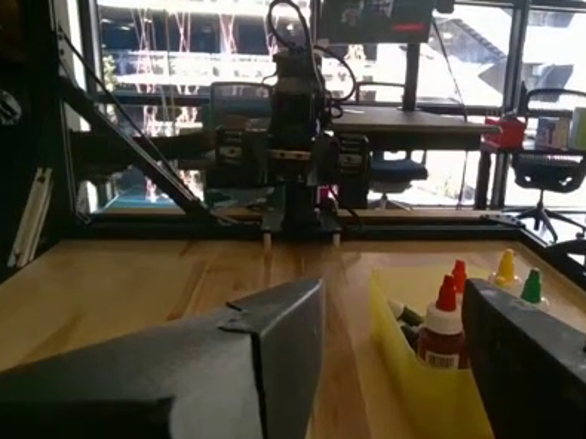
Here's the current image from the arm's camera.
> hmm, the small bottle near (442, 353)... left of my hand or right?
right
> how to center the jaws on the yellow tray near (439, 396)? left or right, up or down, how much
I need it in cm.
4.8 cm right and 18.2 cm down
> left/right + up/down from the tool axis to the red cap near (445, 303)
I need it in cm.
5.3 cm right and 12.3 cm down
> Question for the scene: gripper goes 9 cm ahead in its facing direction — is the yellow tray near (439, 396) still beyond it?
yes
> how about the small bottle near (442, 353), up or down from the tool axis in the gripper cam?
down
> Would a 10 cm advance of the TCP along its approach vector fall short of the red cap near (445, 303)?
yes
